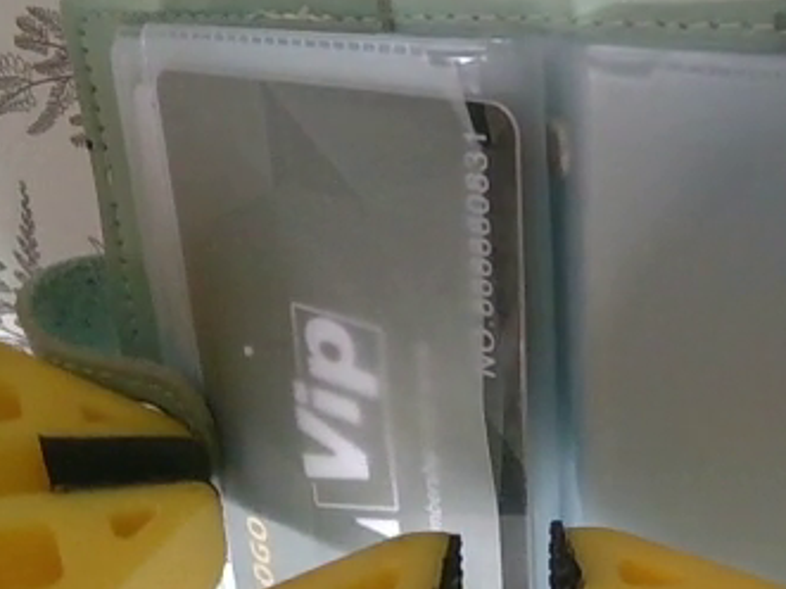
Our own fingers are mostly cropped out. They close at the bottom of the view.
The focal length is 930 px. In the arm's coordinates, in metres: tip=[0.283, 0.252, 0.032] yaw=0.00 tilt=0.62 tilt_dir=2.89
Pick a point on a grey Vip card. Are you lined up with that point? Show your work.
Grey Vip card: at (326, 364)
Spot straight below the gripper: (563, 516)
Gap right in the picture ≈ -0.033 m
Gap up in the picture ≈ 0.011 m
Picture right, in the arm's axes = (cos(yaw), sin(yaw)) = (cos(0.00), sin(0.00)) = (1.000, 0.000)
Picture up, in the arm's axes = (-sin(yaw), cos(yaw)) = (0.000, 1.000)
Move = gap right × picture right + gap up × picture up = -0.033 × (1.000, 0.000) + 0.011 × (0.000, 1.000) = (-0.033, 0.011) m
New position = tip + move = (0.283, 0.252) + (-0.033, 0.011) = (0.250, 0.263) m
Length of the move = √((-0.033)² + 0.011²) = 0.035 m
Lined up (within 0.02 m)? 0.035 ≥ 0.02, so no
